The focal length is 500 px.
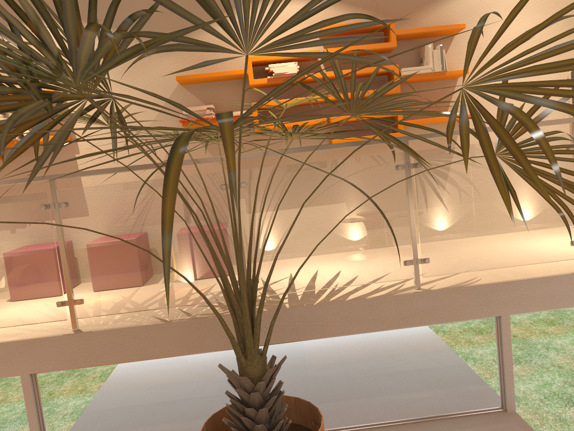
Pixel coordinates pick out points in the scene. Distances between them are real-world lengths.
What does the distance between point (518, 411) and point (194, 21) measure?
9.42 feet

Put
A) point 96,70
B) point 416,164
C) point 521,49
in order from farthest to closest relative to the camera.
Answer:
point 521,49 → point 416,164 → point 96,70

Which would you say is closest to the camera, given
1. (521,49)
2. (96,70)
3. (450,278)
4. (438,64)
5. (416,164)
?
(96,70)

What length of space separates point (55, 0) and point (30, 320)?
190 cm

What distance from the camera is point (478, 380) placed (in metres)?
2.99

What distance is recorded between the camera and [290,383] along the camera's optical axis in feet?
9.62

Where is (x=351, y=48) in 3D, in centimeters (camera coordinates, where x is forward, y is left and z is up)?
(394, -51, 132)

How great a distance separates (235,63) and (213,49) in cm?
261

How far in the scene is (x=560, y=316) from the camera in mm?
2972

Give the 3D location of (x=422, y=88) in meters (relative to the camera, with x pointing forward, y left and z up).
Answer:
(4.21, -1.15, 1.07)

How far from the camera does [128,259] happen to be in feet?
9.21

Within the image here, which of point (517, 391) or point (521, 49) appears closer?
point (517, 391)

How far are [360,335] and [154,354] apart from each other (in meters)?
1.19

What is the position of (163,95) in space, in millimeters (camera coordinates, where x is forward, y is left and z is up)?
(4115, 1023, 991)

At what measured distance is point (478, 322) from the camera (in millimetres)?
2949

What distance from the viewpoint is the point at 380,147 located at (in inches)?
167

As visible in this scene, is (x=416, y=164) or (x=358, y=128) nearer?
(x=416, y=164)

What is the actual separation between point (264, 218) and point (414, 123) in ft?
6.01

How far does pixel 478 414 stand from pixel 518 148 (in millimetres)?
2284

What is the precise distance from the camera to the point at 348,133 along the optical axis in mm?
4220

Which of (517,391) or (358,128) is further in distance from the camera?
(358,128)

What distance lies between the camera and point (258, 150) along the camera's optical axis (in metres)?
4.20

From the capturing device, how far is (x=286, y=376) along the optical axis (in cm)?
293
